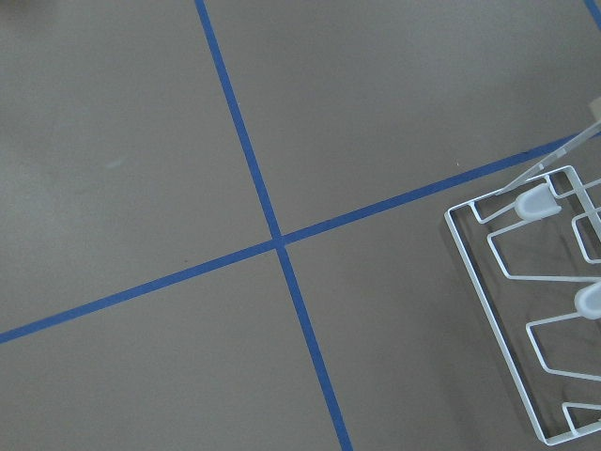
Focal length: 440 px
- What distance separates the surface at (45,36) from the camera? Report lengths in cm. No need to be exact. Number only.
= 52
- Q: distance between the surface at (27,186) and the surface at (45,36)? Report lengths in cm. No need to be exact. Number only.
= 18
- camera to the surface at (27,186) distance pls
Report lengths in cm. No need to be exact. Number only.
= 48
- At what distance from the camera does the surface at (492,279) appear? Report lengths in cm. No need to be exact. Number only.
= 42
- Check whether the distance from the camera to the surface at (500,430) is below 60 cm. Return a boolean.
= True
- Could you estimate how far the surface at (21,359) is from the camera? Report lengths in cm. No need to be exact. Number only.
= 45
